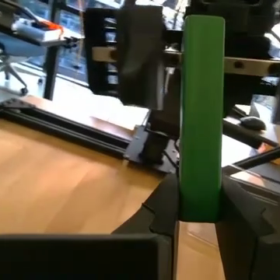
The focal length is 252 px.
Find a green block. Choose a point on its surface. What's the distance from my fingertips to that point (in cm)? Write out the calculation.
Where the fingertips would meet: at (198, 186), depth: about 11.0 cm
Green block: at (200, 198), depth: about 9.1 cm
Forward = object depth - fingertip depth = 9.1 - 11.0 = -1.9 cm
Right of the fingertips: about -0.1 cm
Down from the fingertips: about 0.1 cm
Distance = sqrt(forward^2 + right^2 + down^2) = sqrt((-1.9)^2 + (-0.1)^2 + 0.1^2) = 1.9 cm
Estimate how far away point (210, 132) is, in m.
0.093
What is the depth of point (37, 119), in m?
0.611
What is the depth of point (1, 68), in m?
2.722
